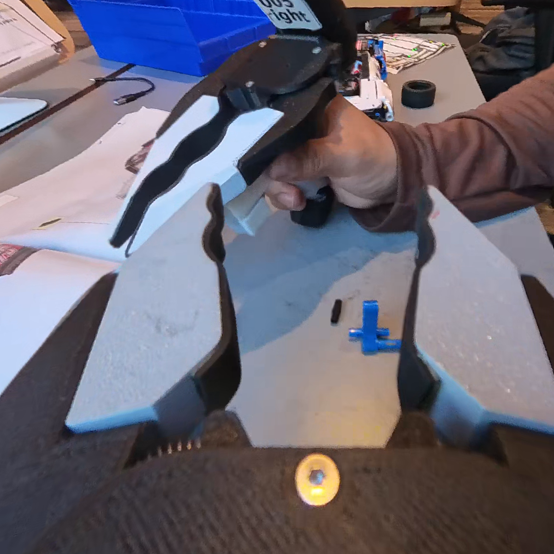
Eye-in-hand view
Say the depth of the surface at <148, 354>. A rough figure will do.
8 cm

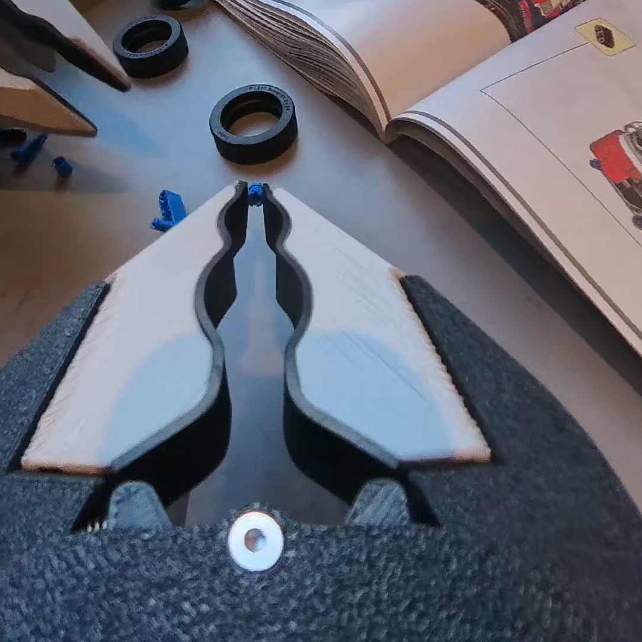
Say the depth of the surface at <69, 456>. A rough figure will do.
6 cm

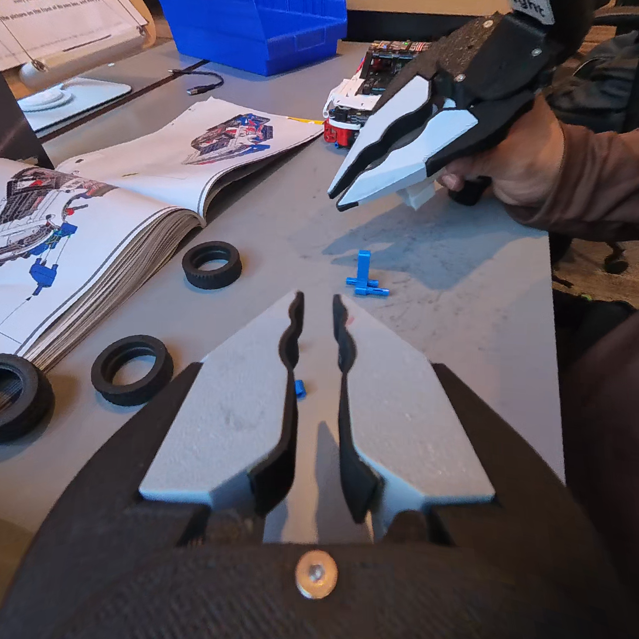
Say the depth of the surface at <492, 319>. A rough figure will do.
24 cm

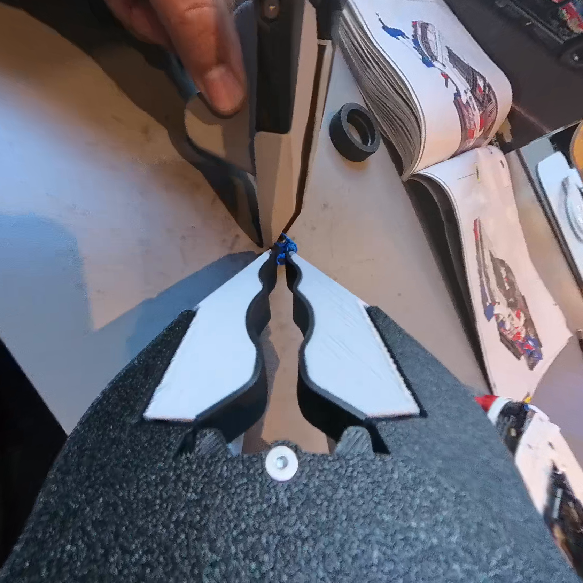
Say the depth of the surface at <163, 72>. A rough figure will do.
15 cm

